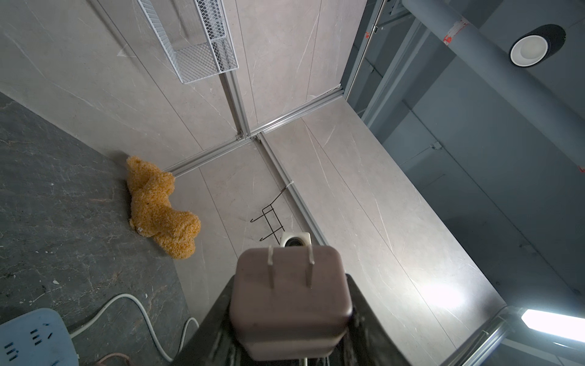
please estimate depth for the spot at (494, 54)
[A] 133cm
[B] 67cm

A

Check the photo: how much farther is the spot at (183, 334) than the spot at (66, 52)?
[A] 14cm
[B] 25cm

A

Do you think the pink charger block at (290, 298) or the spot at (238, 137) is closer to the camera?
[A] the spot at (238, 137)
[B] the pink charger block at (290, 298)

B

